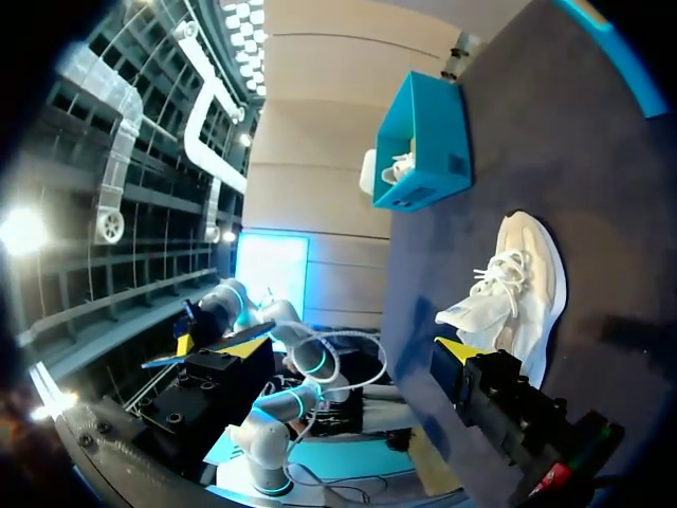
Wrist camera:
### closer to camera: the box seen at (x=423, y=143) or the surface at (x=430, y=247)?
The closer one is the box seen at (x=423, y=143).

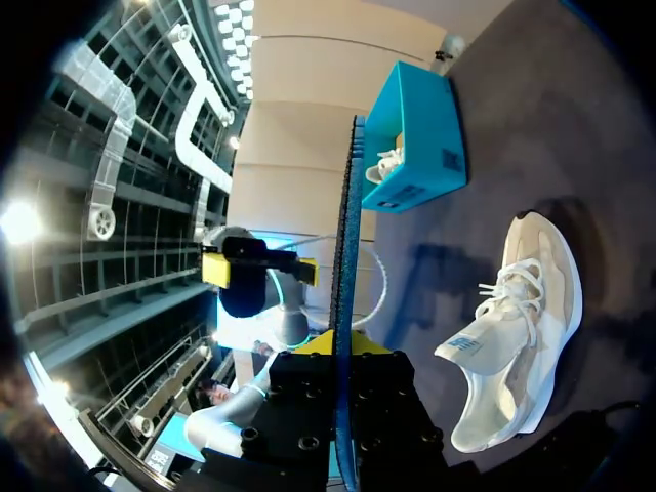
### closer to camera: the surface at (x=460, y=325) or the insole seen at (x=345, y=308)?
The closer one is the insole seen at (x=345, y=308).

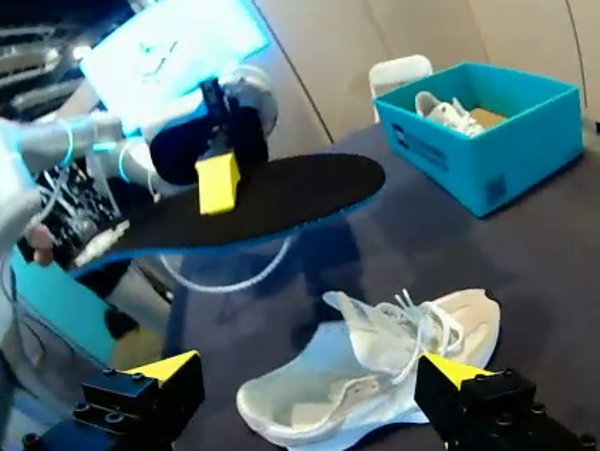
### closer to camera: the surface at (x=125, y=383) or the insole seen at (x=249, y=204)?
The closer one is the surface at (x=125, y=383).

